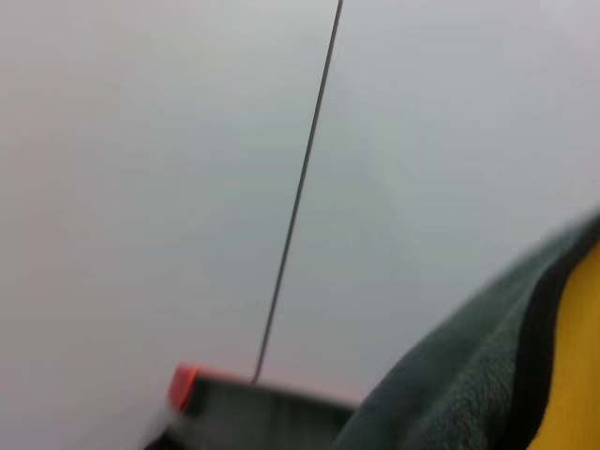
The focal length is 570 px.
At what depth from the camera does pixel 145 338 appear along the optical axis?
17.92 inches

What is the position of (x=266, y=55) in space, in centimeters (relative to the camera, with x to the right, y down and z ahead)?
(-2.5, -15.8, 52.6)

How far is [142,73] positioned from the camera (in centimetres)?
48.9

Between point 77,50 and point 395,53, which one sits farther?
point 395,53

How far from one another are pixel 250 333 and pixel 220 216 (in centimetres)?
10.3

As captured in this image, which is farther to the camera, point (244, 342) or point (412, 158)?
point (412, 158)

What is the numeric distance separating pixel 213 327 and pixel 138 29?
0.263m

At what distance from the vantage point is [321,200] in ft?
1.731

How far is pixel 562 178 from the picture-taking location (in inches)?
24.28

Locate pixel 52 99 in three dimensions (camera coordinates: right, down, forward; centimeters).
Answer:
(-19.4, -10.3, 46.5)

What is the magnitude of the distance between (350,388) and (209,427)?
0.439 feet

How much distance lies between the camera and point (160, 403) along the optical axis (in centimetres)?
45.1

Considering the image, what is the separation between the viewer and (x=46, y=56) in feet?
1.541

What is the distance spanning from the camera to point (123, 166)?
1.548ft

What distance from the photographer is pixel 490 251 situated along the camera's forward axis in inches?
22.79

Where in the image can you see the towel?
(487, 376)

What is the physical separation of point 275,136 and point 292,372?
211 mm
